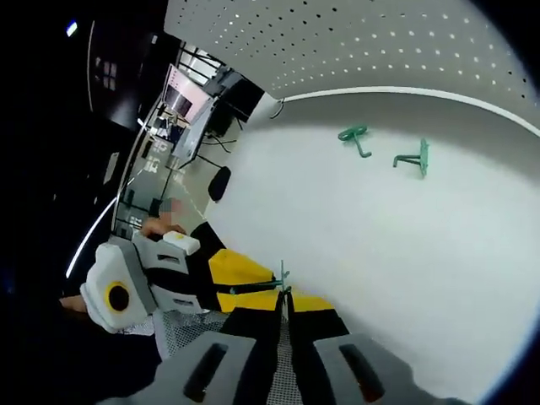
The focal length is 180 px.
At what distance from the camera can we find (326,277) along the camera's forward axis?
198 millimetres

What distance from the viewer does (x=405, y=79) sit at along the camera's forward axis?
15.4cm

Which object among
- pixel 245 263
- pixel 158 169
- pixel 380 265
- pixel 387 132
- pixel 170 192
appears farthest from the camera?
pixel 170 192

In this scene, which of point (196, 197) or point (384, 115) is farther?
point (196, 197)

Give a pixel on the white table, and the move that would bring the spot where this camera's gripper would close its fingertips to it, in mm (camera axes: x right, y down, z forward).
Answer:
[354, 253], offset (72, -3, 56)

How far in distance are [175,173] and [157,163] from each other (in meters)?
0.707

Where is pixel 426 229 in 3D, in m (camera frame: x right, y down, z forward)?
(0.145, 0.023, 0.133)

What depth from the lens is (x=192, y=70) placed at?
3.485 m

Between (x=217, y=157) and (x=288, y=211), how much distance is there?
3078 mm

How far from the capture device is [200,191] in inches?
124.24

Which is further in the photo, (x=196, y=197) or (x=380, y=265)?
(x=196, y=197)

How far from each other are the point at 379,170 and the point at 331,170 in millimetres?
71

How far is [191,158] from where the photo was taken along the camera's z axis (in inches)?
20.40

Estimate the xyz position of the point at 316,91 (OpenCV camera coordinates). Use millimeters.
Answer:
(73, -235, 304)

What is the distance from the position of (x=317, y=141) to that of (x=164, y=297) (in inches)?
11.89

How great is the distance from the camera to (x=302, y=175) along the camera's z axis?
28.0cm

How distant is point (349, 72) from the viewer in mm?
206

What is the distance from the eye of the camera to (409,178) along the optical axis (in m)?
0.159
